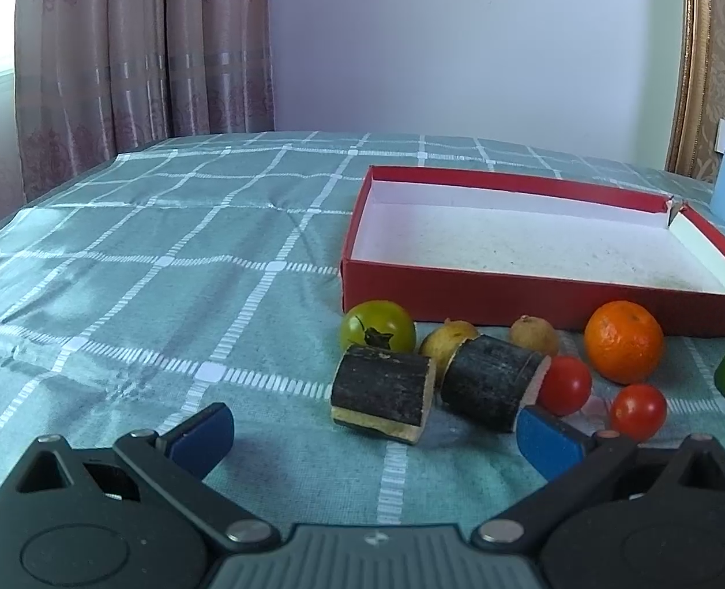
Does the spot at pixel (306, 72) appear closer to the camera than the spot at pixel (640, 353) in this picture? -> no
Depth reading at the spot at pixel (583, 52)? -> 87.8 cm
Measure how much further back the spot at pixel (436, 116) is relative to the spot at pixel (638, 134). -> 21.7 cm
closest to cam between the spot at pixel (598, 472) and the spot at pixel (115, 361)? -> the spot at pixel (598, 472)
Estimate the distance that separates the spot at pixel (583, 52) and the spot at pixel (598, 472). -> 116.9 cm
